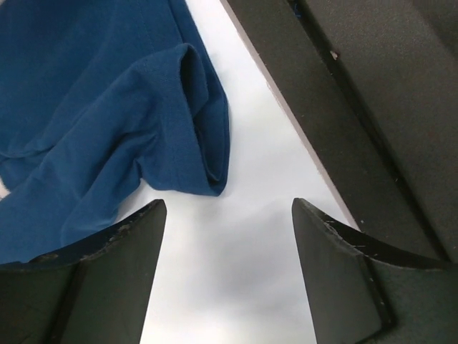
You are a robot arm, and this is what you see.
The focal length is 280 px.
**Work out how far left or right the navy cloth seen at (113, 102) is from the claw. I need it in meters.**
Roughly 0.069 meters to the left.

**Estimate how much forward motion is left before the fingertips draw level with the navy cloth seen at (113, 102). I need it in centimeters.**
Roughly 5.8 centimeters ahead of the tips.

